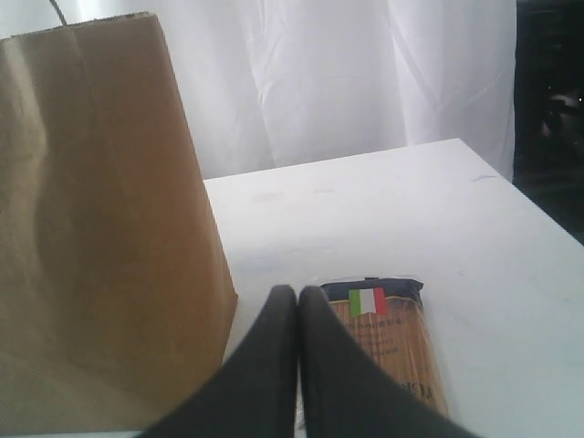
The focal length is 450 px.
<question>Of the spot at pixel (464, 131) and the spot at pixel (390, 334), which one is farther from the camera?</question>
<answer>spot at pixel (464, 131)</answer>
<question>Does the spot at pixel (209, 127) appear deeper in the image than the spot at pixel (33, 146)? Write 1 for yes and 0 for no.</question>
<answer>1</answer>
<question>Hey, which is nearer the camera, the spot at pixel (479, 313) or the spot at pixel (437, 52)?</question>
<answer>spot at pixel (479, 313)</answer>
